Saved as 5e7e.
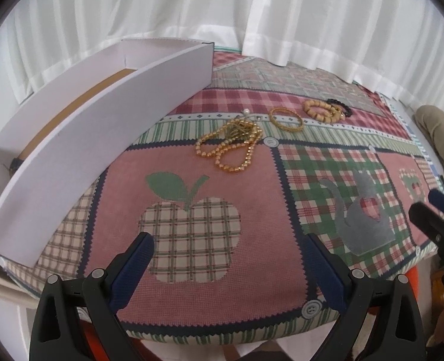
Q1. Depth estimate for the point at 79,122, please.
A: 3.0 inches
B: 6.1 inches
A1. B: 6.1 inches

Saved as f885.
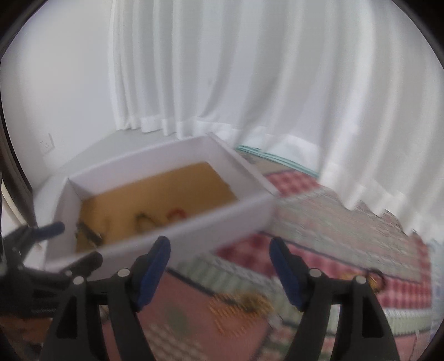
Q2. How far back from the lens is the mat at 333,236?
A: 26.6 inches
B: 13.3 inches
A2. B: 13.3 inches

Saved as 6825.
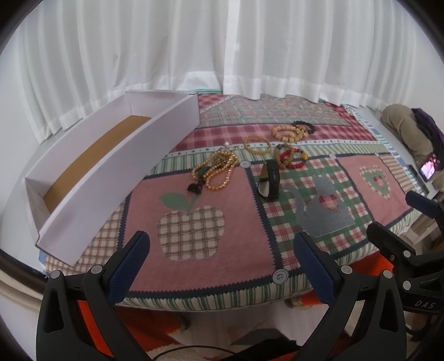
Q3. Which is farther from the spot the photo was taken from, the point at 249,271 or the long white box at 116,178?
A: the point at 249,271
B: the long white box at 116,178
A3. B: the long white box at 116,178

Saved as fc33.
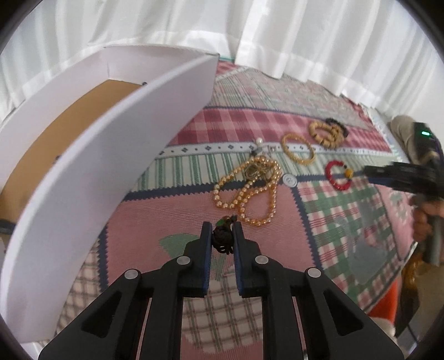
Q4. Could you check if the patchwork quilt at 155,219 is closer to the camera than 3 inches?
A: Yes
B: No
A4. B: No

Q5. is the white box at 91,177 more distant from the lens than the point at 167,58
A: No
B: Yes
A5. A: No

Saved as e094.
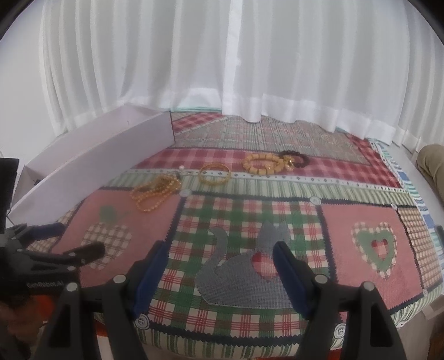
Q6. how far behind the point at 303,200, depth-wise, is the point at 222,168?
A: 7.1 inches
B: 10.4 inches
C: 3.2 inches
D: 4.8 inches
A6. C: 3.2 inches

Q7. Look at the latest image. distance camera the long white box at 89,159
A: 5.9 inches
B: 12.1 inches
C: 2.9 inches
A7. B: 12.1 inches

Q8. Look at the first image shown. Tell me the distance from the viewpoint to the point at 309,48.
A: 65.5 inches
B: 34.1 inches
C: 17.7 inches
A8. C: 17.7 inches

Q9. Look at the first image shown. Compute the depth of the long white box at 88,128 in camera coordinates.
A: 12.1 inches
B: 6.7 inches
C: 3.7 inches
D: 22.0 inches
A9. B: 6.7 inches

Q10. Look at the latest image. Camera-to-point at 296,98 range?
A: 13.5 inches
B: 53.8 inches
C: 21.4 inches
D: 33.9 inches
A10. C: 21.4 inches

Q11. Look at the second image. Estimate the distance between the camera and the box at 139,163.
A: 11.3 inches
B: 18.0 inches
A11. B: 18.0 inches

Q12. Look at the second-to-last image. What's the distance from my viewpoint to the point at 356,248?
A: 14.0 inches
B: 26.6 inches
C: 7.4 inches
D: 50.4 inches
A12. C: 7.4 inches

